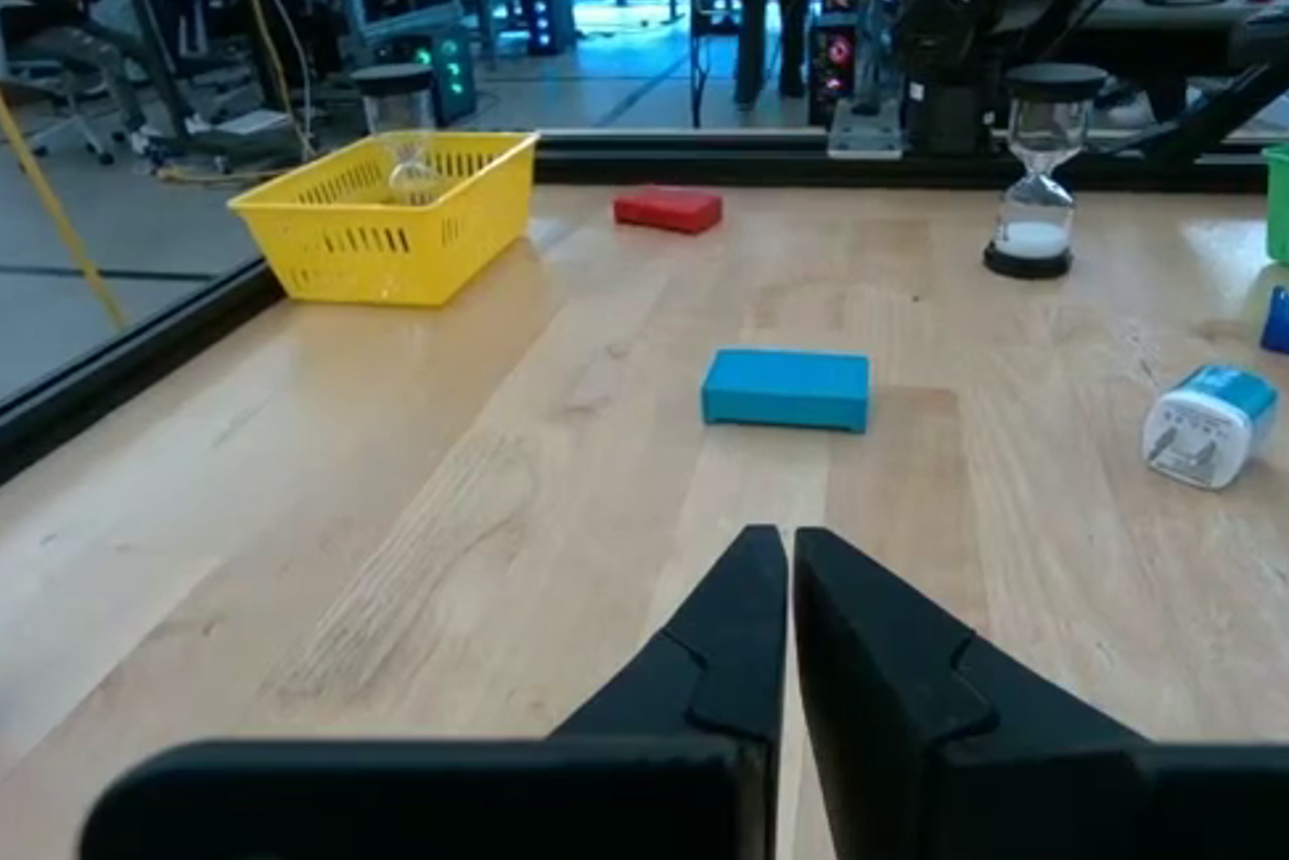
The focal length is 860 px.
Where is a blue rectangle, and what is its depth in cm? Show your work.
Location: (792, 387)
Endpoints: (705, 384), (866, 393)
Span in pixels = √((866 − 705)² + (393 − 384)²) = 161 px
True span ≈ 6.0 cm
Distance = focal length × true span ÷ span in pixels = 860 × 6.0 ÷ 161 = 32.0 cm
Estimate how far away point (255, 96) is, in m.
4.154
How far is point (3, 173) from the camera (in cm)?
402.9
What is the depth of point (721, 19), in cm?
111.2
